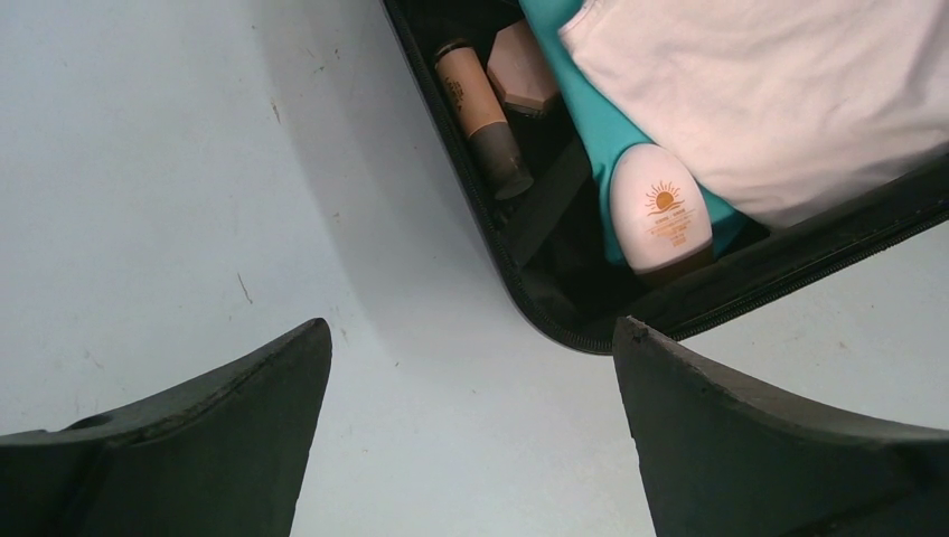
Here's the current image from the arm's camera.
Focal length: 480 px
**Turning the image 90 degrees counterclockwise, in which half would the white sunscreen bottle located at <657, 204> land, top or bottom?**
top

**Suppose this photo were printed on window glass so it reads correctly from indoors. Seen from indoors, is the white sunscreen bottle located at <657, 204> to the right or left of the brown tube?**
right

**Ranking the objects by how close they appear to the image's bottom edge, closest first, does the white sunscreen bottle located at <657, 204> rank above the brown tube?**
yes

